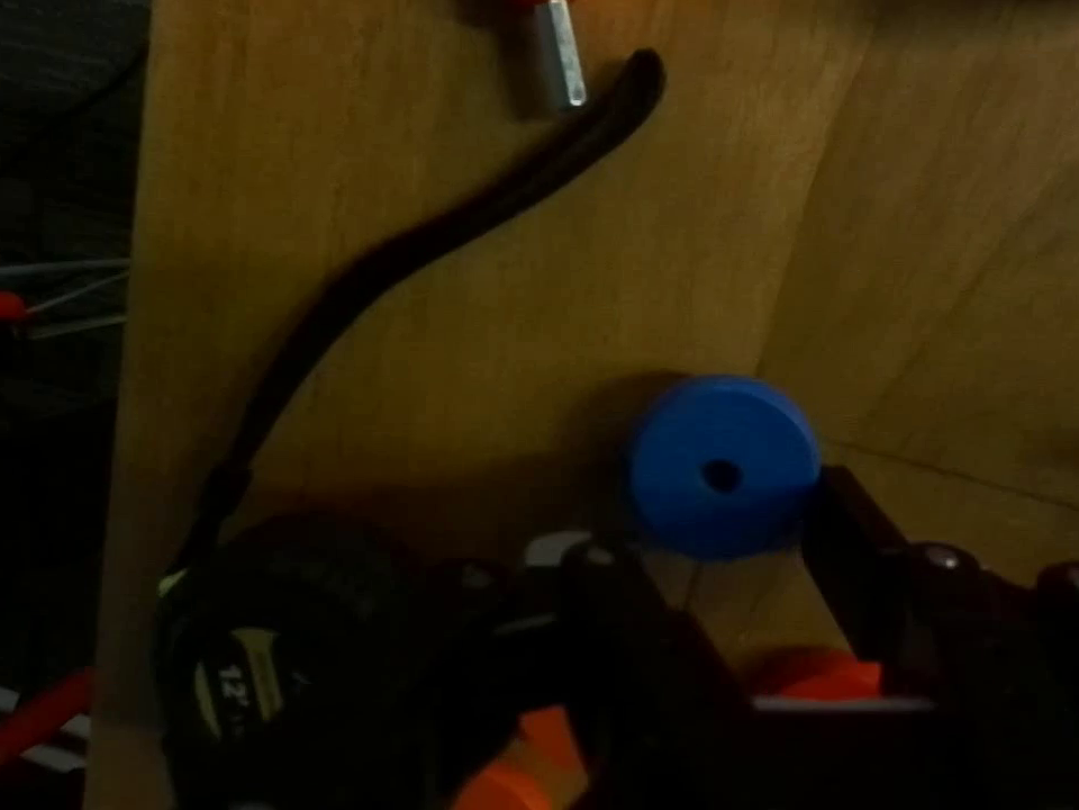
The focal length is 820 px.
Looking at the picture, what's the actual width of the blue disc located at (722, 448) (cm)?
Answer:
3 centimeters.
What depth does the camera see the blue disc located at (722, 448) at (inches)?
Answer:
6 inches.
